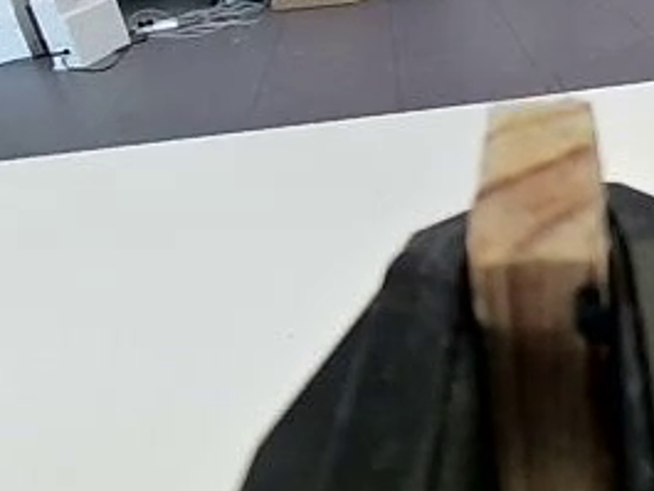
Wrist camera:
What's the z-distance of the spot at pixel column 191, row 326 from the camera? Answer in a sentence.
The spot at pixel column 191, row 326 lies at roughly 30.1 centimeters from the camera.
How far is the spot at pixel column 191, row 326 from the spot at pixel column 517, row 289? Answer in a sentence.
The 3D distance between the spot at pixel column 191, row 326 and the spot at pixel column 517, row 289 comes to 24.5 centimeters.
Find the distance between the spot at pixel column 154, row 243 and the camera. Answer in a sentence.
In this image, the depth of the spot at pixel column 154, row 243 is roughly 35.7 centimeters.
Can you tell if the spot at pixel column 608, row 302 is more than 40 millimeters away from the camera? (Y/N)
Y
